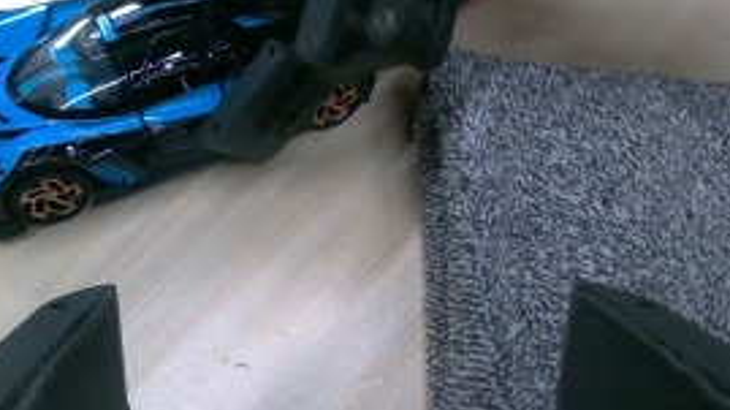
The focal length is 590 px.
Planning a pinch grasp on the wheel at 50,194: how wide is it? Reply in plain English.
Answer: The wheel at 50,194 measures 0.9 inches across.
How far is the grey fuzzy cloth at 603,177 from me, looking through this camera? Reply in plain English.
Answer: From the lens, the grey fuzzy cloth at 603,177 is about 6.5 inches away.
